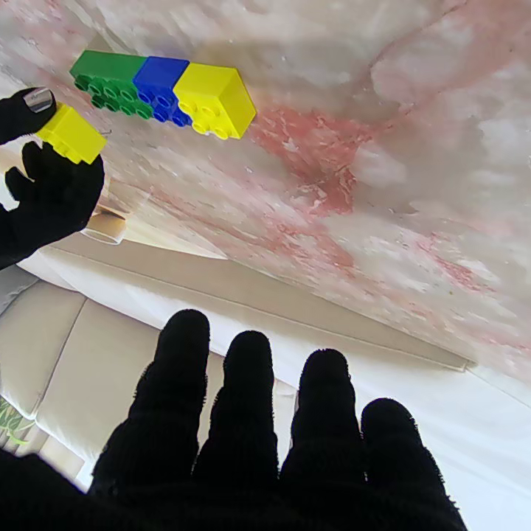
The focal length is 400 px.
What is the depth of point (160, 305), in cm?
65.7
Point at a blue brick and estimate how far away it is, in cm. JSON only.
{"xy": [160, 72], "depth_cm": 22.0}
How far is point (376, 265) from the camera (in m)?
0.345
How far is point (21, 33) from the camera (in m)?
0.281
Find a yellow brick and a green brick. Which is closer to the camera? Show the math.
Yellow brick: pixel (209, 89), depth ≈ 20.3 cm
Green brick: pixel (105, 71), depth ≈ 24.2 cm
Depths: 20.3 < 24.2
Closer to the camera: yellow brick
